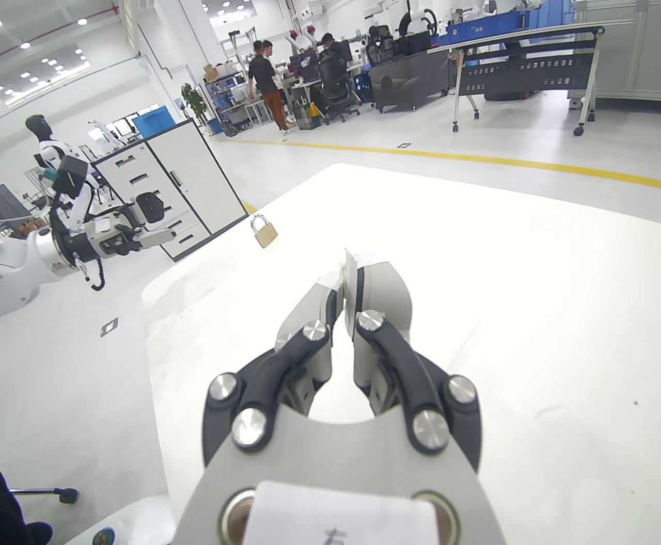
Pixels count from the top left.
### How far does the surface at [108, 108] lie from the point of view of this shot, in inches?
178.6 inches.

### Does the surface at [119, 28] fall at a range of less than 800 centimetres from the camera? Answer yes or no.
Yes.

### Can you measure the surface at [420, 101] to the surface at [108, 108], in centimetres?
607.8 centimetres.

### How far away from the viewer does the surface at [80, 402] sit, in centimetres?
126.2 centimetres.

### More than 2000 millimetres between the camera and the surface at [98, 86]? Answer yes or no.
Yes.

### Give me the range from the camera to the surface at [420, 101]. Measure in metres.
3.730 metres.

